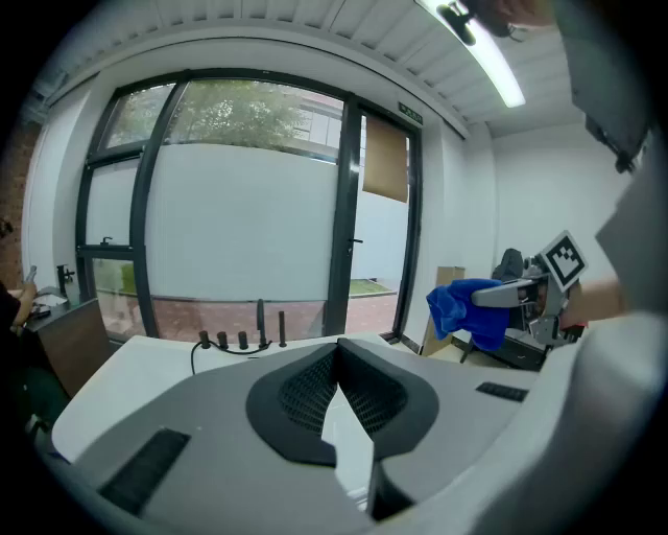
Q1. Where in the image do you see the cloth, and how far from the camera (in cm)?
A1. (463, 308), 21 cm

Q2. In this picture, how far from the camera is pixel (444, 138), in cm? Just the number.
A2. 119

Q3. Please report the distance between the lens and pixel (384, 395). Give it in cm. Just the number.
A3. 6

